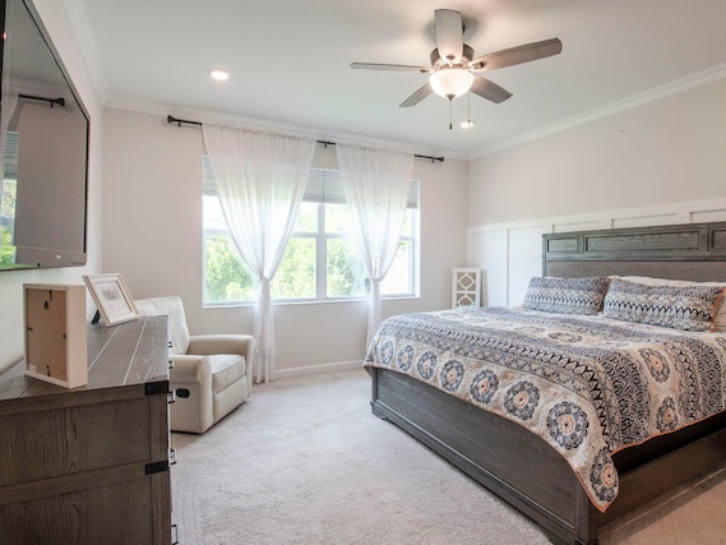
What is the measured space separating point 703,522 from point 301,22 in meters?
3.35

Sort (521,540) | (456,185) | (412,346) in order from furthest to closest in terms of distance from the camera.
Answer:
(456,185)
(412,346)
(521,540)

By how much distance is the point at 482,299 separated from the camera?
4934 millimetres

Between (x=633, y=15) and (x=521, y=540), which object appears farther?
(x=633, y=15)

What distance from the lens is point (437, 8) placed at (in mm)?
2136

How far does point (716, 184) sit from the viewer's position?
2.83m

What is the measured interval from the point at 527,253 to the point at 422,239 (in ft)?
4.12

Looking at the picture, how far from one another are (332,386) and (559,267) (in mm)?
2552

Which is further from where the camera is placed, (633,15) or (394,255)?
(394,255)

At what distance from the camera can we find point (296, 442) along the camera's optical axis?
2.72 meters

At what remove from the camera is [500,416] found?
1988 mm

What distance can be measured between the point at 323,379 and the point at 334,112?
8.75ft

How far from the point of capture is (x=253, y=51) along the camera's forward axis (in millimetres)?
2655

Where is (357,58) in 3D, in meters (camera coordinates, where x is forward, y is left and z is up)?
(2.72, 0.03, 1.49)

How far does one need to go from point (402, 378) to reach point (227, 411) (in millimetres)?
1393

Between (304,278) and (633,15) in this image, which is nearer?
(633,15)

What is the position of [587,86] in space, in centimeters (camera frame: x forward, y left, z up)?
(308, -179, 149)

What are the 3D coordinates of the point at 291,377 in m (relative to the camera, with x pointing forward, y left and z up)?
(4.18, 0.75, -1.11)

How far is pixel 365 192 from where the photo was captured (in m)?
4.43

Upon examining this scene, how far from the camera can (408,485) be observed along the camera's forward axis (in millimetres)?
2181

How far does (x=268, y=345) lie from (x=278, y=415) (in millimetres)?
936

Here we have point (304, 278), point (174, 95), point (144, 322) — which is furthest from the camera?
point (304, 278)

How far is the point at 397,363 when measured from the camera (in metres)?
2.81
